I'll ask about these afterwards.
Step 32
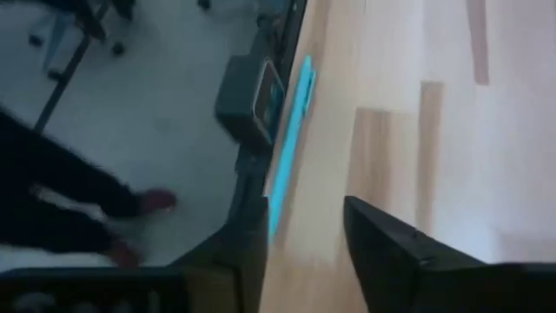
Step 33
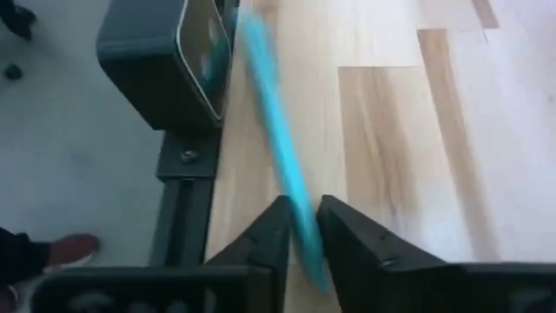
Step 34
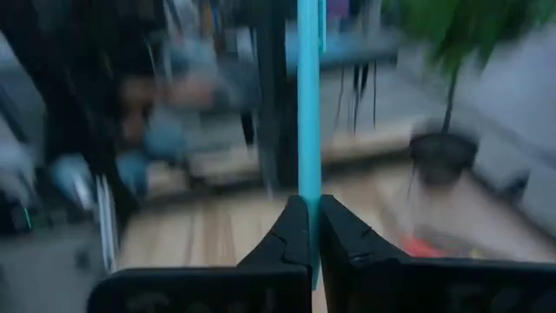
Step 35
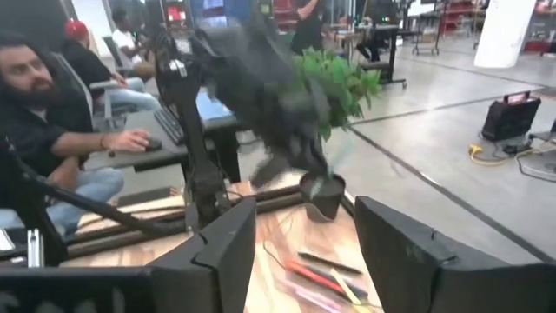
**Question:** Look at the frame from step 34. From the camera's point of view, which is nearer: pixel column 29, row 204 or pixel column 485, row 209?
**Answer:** pixel column 485, row 209

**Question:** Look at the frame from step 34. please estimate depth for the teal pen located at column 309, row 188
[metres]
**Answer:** 0.102

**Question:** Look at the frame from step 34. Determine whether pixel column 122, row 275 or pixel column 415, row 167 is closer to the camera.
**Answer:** pixel column 122, row 275

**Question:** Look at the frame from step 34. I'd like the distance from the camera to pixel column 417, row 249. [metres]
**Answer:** 0.457

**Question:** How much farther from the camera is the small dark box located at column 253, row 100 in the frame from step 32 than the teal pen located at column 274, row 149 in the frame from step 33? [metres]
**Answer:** 0.050

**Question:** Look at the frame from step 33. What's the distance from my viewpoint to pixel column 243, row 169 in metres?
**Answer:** 0.107

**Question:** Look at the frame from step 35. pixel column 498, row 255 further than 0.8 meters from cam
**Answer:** Yes.

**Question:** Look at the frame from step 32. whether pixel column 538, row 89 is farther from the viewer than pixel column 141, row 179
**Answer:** No.

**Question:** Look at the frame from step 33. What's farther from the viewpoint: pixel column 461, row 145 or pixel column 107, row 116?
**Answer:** pixel column 107, row 116

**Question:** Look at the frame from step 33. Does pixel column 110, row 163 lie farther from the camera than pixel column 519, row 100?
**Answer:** Yes.

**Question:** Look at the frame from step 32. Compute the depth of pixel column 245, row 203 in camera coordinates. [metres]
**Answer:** 0.194

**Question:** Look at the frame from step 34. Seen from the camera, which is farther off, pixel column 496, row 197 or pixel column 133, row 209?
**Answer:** pixel column 133, row 209

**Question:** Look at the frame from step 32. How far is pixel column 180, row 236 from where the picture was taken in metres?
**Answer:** 0.957

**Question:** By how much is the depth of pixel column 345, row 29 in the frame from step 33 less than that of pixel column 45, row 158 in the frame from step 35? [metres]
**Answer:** 0.961

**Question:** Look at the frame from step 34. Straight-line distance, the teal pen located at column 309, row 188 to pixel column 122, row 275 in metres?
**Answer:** 0.074

